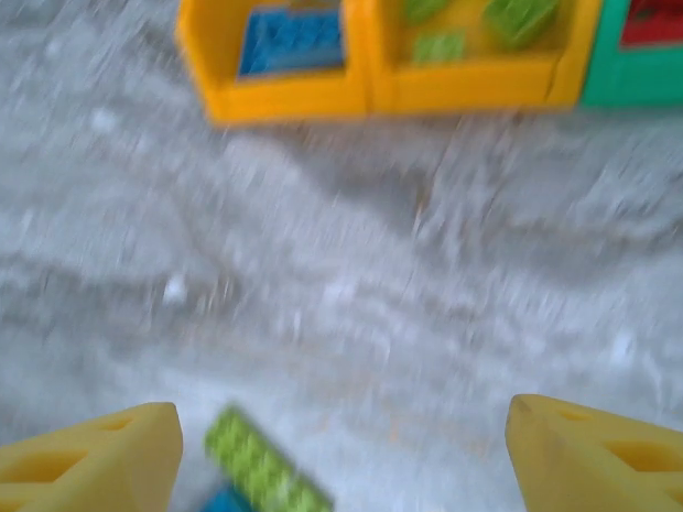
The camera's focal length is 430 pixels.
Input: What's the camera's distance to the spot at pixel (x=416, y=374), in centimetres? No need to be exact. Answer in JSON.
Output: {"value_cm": 27}
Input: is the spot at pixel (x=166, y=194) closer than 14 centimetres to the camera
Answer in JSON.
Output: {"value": false}
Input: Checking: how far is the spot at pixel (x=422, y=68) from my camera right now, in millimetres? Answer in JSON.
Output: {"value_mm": 254}
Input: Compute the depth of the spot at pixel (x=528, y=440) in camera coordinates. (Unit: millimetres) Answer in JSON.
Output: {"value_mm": 85}
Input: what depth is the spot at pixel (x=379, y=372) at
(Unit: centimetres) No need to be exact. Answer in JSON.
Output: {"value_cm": 28}
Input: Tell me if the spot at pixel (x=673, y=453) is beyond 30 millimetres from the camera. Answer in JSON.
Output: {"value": true}
